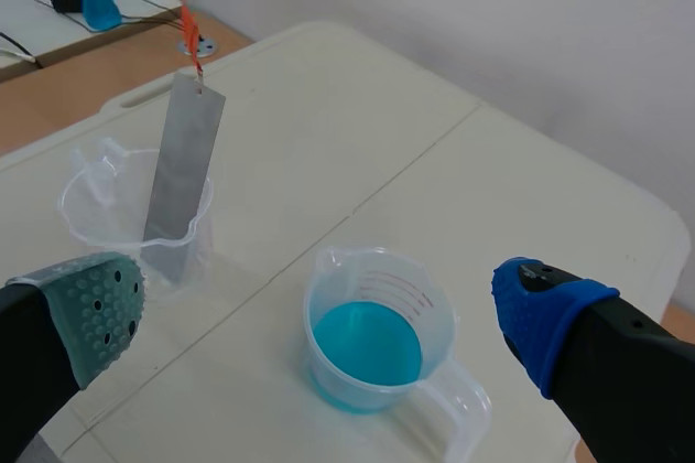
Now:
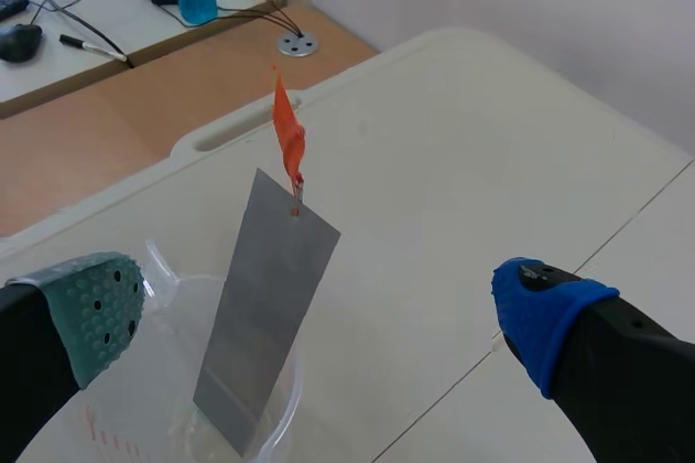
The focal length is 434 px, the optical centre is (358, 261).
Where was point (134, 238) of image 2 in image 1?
[80, 166]
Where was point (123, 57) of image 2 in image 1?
[32, 59]
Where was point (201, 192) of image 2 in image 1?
[129, 134]
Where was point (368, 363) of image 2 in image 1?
[263, 229]
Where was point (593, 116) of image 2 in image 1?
[418, 77]
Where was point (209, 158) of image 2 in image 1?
[134, 111]
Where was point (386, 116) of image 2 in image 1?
[268, 81]
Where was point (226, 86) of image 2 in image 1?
[136, 82]
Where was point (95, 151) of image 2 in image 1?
[13, 140]
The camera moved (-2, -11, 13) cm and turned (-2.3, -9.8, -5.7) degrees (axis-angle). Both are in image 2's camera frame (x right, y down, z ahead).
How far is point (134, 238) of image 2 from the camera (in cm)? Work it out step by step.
In image 1: (80, 166)
Lens distortion: small
Corrected for the turn = (80, 166) rotated by (2.3, 9.8, 5.7) degrees = (183, 135)
Shift in y = 135 − 238 = -103 px
Pixels from centre = 135 − 261 = -126 px
Depth = (focal length × move down − pixels from centre × move ahead) / shift = (434 × (-11) − (-126) × 13) / (-103) = (-4774 − (-1638)) / (-103) = -3136 / (-103) = 30.4 cm
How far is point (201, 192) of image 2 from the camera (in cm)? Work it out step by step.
In image 1: (129, 134)
Lens distortion: small
Corrected for the turn = (129, 134) rotated by (2.3, 9.8, 5.7) degrees = (228, 107)
Shift in y = 107 − 192 = -85 px
Pixels from centre = 107 − 261 = -154 px
Depth = (focal length × move down − pixels from centre × move ahead) / shift = (434 × (-11) − (-154) × 13) / (-85) = (-4774 − (-2002)) / (-85) = -2772 / (-85) = 32.6 cm
